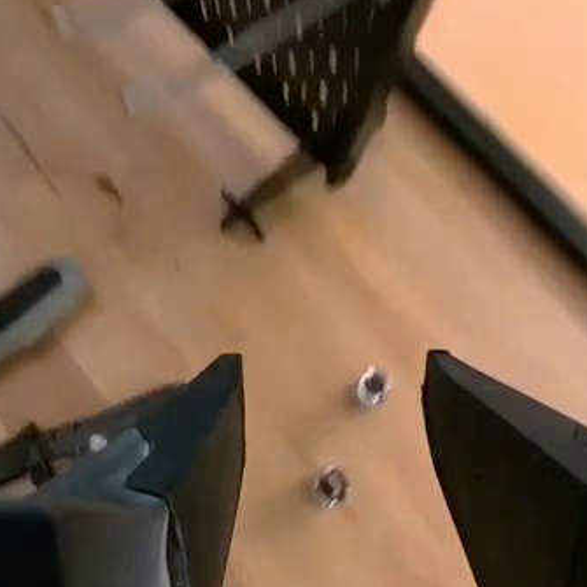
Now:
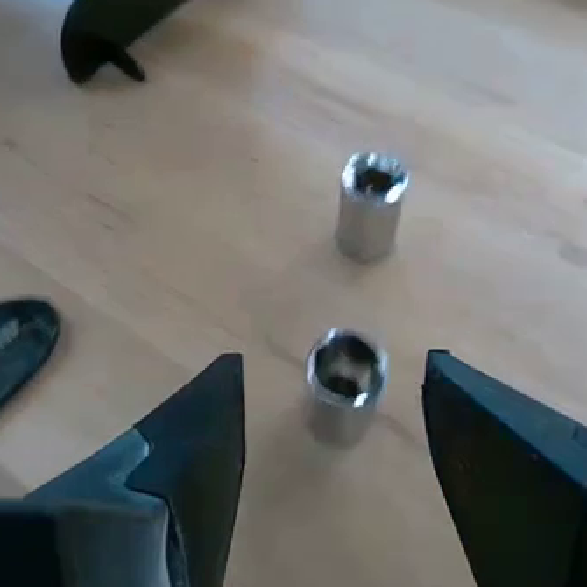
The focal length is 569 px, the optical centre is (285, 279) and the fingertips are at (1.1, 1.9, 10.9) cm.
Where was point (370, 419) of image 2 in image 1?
[336, 508]
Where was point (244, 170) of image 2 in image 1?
[306, 327]
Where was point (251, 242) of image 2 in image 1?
[300, 376]
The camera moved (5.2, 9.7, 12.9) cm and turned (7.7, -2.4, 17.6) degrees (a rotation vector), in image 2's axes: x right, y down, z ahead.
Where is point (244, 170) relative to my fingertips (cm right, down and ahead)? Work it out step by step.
Match in image 1: (306, 327)
Lens distortion: small
Without the rotation = (306, 327) rotated by (-7.7, 2.4, -17.6) degrees = (356, 392)
Parallax in y = 392 − 170 = 222 px
Pixels from centre = 392 − 279 = 113 px
Depth = (focal length × move down − pixels from centre × move ahead) ÷ parallax = (569 × 9.7 − 113 × 12.9) ÷ 222 = (5519.3 − 1457.7) ÷ 222 = 4061.6 ÷ 222 = 18.3 cm
Right of the camera = (x − centre x) × depth ÷ focal length = (244 − 285) × 18.3 ÷ 569 = -1.3 cm
Down from the camera = (y − centre y) × depth ÷ focal length = (170 − 279) × 18.3 ÷ 569 = -3.5 cm
Offset = (right, down, depth) − fingertips = (-1.3, -3.5, 18.3) − (1.1, 1.9, 10.9) = (-2.4, -5.4, 7.4) cm
Between the fingers? no
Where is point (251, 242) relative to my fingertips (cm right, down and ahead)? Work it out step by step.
Match in image 1: (300, 376)
Lens distortion: small
Without the rotation = (300, 376) rotated by (-7.7, 2.4, -17.6) degrees = (366, 443)
Parallax in y = 443 − 242 = 201 px
Pixels from centre = 443 − 279 = 164 px
Depth = (focal length × move down − pixels from centre × move ahead) ÷ parallax = (569 × 9.7 − 164 × 12.9) ÷ 201 = (5519.3 − 2115.6) ÷ 201 = 3403.7 ÷ 201 = 16.9 cm
Right of the camera = (x − centre x) × depth ÷ focal length = (251 − 285) × 16.9 ÷ 569 = -1.0 cm
Down from the camera = (y − centre y) × depth ÷ focal length = (242 − 279) × 16.9 ÷ 569 = -1.1 cm
Offset = (right, down, depth) − fingertips = (-1.0, -1.1, 16.9) − (1.1, 1.9, 10.9) = (-2.1, -3.0, 6.0) cm
Between the fingers? no
